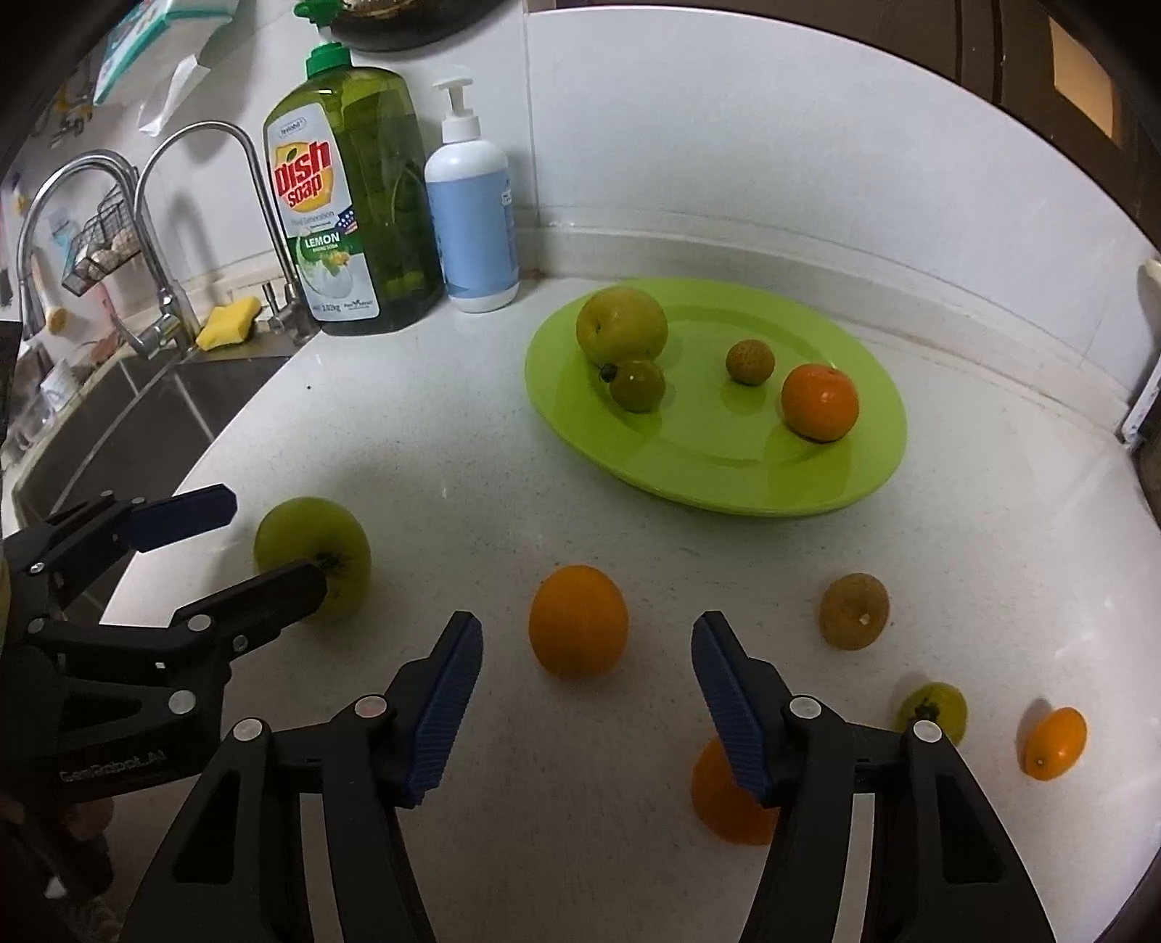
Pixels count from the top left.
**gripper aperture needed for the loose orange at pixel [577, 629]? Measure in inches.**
1.3

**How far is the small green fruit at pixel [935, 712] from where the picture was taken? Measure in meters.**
0.103

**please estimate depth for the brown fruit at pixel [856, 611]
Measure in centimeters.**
13.4

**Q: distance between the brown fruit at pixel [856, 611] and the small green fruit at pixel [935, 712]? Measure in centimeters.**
5.0

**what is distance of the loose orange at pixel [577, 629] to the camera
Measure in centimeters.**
13.2

